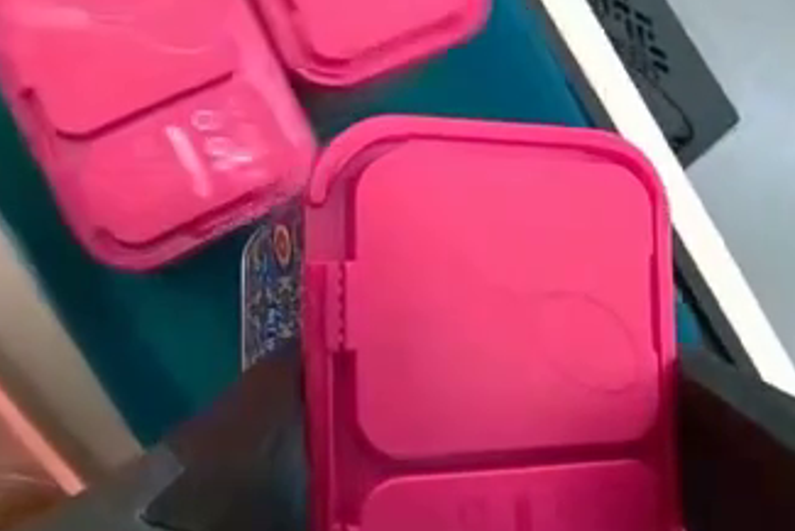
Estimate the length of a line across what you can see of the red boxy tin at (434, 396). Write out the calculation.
Actual size ≈ 4.3 cm
Edges: (305, 399), (672, 392)
Apparent size = √((672 - 305)² + (399 - 392)²) = 367 px
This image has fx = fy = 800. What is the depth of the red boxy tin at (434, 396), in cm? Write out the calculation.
Distance = focal length × actual size / apparent size = 800 × 4.3 / 367 = 9.4 cm
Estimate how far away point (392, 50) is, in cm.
16.7
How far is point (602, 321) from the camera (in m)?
0.094
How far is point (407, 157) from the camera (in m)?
0.092
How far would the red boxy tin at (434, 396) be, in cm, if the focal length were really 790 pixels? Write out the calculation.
Distance = focal length × actual size / apparent size = 790 × 4.3 / 367 = 9.3 cm
